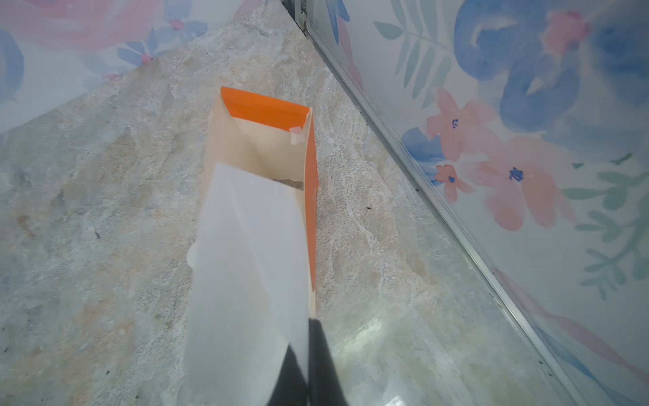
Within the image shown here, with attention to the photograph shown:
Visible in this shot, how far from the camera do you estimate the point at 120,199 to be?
0.24m

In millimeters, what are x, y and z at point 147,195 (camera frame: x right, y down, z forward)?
(-172, -7, 245)

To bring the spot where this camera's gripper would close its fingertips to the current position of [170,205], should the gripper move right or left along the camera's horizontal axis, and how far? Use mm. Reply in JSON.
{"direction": "left", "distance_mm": 144}

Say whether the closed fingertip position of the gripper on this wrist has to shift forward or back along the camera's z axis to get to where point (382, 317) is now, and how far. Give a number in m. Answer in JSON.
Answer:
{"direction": "forward", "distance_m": 0.127}

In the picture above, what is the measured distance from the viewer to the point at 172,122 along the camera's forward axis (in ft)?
0.87

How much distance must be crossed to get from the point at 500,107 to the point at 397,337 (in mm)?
207

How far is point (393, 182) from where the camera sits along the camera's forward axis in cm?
25.1

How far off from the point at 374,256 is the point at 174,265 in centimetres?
20.2

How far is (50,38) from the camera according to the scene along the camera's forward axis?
0.23 meters

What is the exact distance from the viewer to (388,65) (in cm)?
26.0

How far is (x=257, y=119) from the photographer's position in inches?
5.25

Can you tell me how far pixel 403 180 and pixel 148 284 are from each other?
28.2 centimetres

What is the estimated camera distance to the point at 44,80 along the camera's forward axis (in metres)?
0.26

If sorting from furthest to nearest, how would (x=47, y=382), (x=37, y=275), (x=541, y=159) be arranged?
(x=37, y=275), (x=47, y=382), (x=541, y=159)

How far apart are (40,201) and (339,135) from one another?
33.1 centimetres

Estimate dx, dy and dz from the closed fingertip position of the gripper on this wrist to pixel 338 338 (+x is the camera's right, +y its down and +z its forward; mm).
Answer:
(31, 71, 122)

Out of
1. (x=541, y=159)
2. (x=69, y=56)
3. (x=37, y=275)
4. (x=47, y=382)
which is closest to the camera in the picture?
(x=541, y=159)

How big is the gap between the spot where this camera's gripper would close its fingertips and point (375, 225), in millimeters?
165

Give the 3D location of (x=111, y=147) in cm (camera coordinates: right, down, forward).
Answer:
(-22.1, -5.8, 25.7)

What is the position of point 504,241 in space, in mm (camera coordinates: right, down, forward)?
(206, 38, 236)

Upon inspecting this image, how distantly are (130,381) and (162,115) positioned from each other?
0.26 metres

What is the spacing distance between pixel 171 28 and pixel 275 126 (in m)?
0.27

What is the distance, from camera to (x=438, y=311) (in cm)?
22.3

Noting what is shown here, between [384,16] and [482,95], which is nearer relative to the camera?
[482,95]

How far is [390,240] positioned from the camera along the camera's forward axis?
9.34 inches

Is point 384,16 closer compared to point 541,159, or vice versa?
point 541,159
